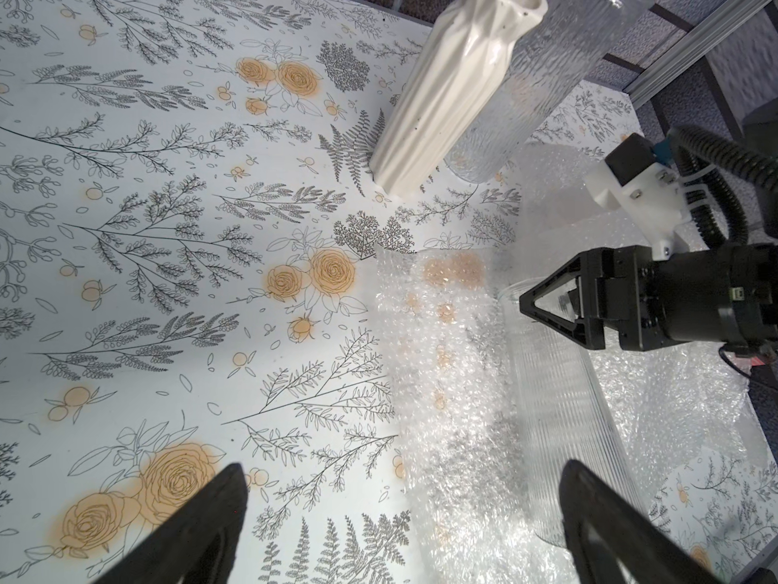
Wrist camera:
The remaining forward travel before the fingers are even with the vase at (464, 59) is 7.4 in.
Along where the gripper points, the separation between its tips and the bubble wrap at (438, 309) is 8.6 in.
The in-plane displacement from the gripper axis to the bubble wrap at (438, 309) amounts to 1.5 in to the right and 2.9 in down.
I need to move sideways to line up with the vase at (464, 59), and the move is 1.6 in to the right.
